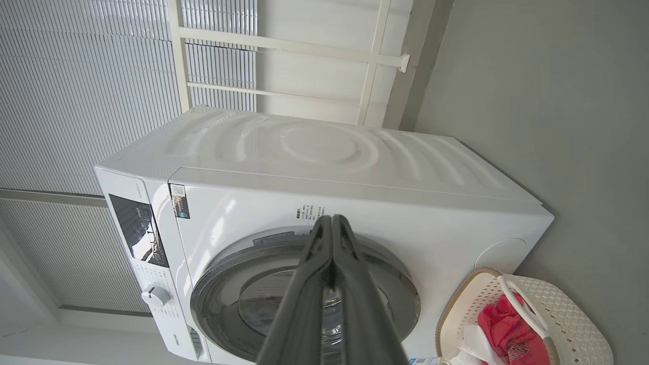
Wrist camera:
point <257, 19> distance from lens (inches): 48
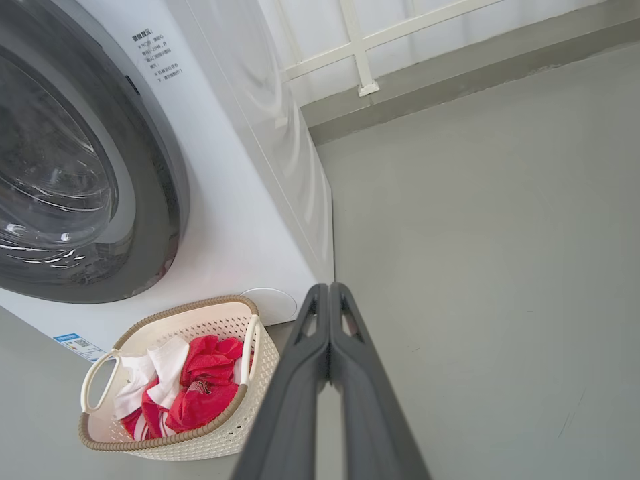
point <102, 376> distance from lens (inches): 33
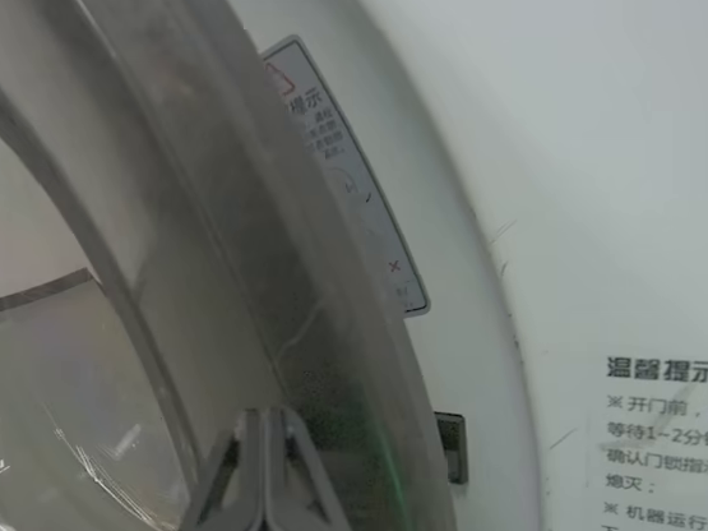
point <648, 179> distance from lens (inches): 7
